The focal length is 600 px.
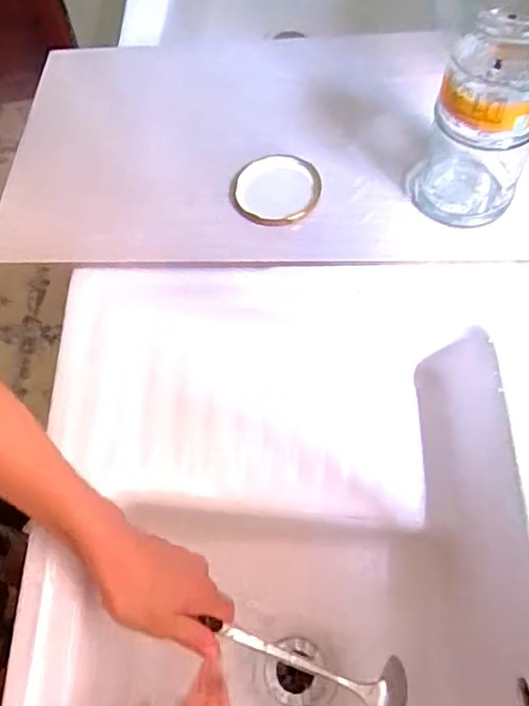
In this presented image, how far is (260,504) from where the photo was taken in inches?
21.10

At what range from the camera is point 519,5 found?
0.413 meters

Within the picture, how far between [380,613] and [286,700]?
124mm

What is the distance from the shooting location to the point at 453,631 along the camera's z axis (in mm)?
572

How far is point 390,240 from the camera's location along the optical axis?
0.511m

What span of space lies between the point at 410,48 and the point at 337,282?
278 mm

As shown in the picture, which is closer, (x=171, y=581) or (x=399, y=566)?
(x=171, y=581)

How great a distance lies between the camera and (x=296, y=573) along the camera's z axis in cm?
61.1

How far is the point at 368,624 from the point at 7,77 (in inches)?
67.07

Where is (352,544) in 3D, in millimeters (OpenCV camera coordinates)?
(89, 195, 611)

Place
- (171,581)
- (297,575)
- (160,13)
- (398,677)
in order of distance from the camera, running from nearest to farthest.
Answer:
(171,581) < (398,677) < (297,575) < (160,13)

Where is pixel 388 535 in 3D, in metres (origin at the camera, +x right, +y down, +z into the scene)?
(0.124, 0.183, 0.604)

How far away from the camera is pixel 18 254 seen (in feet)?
1.758

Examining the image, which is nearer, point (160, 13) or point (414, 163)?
point (414, 163)

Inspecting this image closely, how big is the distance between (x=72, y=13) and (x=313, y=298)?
123.4 centimetres

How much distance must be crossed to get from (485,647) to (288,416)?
281mm

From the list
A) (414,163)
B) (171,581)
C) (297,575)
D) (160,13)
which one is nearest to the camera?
(171,581)

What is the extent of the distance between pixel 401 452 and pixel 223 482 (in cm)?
17.1

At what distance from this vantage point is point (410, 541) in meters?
0.600

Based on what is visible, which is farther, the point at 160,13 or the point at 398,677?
the point at 160,13

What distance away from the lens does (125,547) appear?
1.350 ft

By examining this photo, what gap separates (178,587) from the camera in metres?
0.424

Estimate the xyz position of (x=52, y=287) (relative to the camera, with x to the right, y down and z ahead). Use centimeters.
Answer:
(-52.1, -16.1, 145.0)
